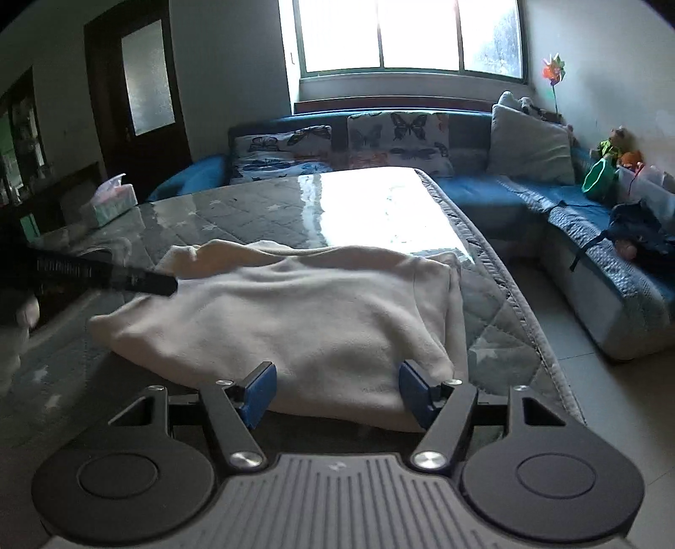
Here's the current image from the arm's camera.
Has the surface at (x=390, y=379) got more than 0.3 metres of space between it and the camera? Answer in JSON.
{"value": false}
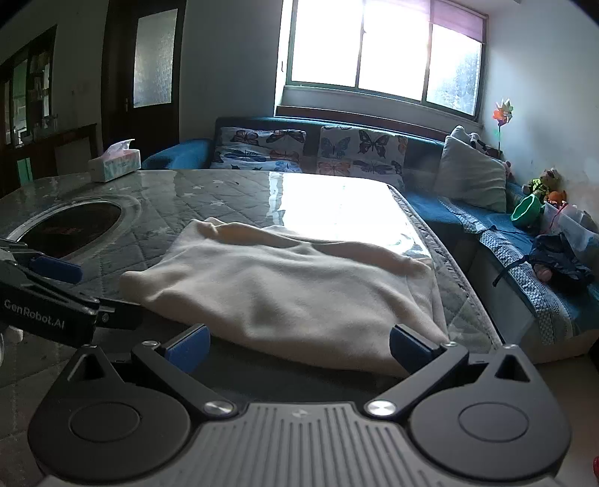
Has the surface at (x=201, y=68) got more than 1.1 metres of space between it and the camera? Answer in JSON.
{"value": true}
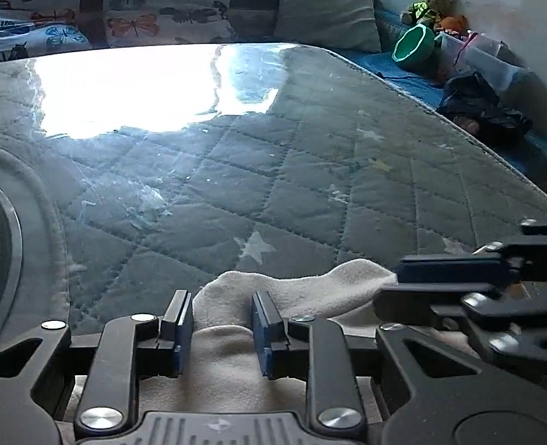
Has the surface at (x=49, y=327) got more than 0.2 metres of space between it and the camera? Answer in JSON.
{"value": false}
